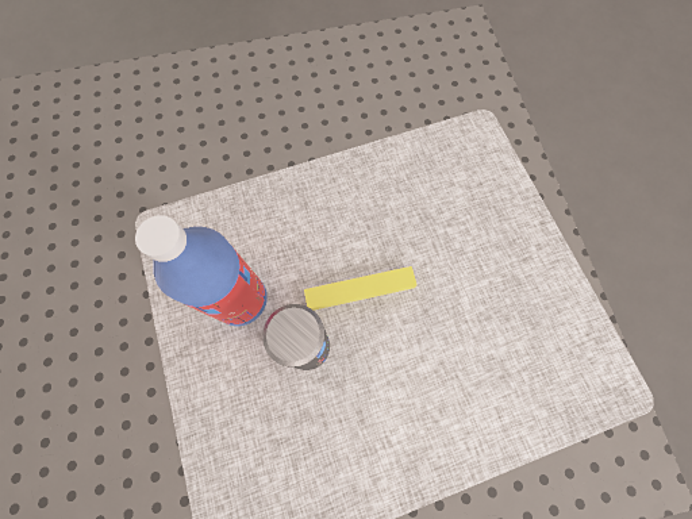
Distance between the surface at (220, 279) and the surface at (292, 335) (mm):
76
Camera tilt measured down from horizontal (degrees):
72
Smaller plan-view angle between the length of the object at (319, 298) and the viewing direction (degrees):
77
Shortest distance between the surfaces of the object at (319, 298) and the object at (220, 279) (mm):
47
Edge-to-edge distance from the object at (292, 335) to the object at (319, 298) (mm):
16
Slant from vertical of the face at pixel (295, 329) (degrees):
90
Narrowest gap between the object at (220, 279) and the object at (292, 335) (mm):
43
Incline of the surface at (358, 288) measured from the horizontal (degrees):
0
